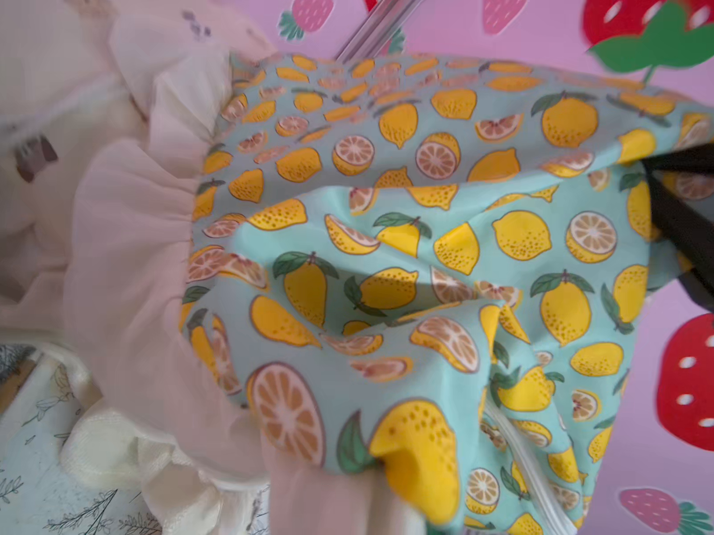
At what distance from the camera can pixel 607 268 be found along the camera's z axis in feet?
0.413

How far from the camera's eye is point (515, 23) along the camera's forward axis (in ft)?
1.327

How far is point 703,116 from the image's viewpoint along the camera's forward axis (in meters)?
0.109

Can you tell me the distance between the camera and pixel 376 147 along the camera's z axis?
15.1 centimetres

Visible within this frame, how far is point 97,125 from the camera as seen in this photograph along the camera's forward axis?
0.192 m

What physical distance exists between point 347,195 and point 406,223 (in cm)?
2.5

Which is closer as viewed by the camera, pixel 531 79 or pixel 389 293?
pixel 389 293

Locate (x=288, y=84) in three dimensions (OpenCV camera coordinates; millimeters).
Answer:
(-54, -134, 241)

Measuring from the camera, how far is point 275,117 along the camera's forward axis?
21.4 centimetres

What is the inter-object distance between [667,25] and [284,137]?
1.439ft

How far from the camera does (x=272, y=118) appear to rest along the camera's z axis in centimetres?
21.4

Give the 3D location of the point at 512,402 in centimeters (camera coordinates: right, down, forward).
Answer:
(6.1, 5.0, 11.4)

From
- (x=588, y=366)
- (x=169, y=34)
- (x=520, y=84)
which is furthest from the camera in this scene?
(x=169, y=34)

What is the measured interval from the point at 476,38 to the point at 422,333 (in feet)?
1.657

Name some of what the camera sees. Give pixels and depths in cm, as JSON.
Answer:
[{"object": "white zipper", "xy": [520, 463], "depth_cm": 12.6}, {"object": "fabric", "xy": [413, 231], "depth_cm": 11.8}]

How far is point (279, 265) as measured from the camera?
109 millimetres

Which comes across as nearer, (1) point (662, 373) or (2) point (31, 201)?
(2) point (31, 201)
